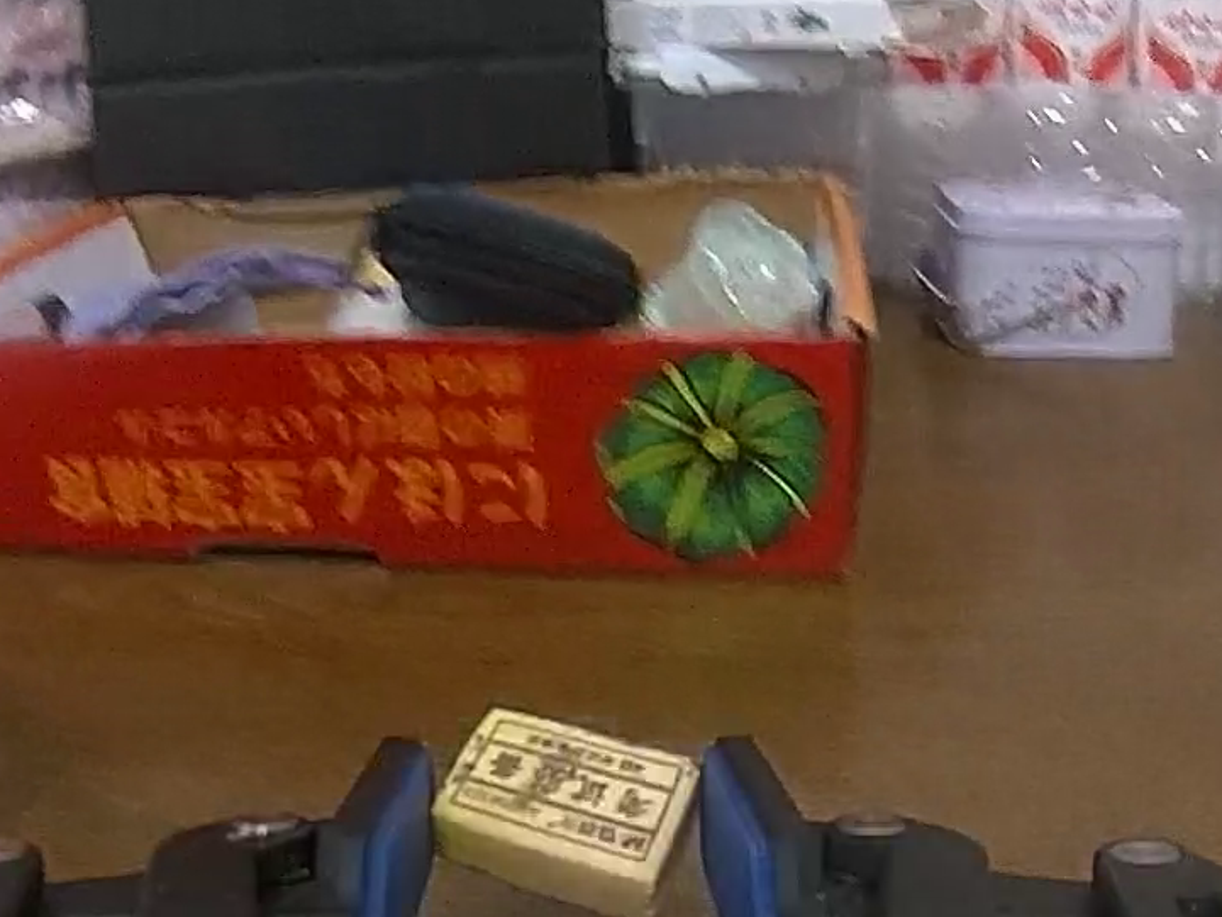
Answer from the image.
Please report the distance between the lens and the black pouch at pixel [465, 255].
~0.308 meters
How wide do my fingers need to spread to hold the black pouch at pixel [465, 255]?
~0.032 meters
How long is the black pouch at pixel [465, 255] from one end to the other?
~0.066 meters
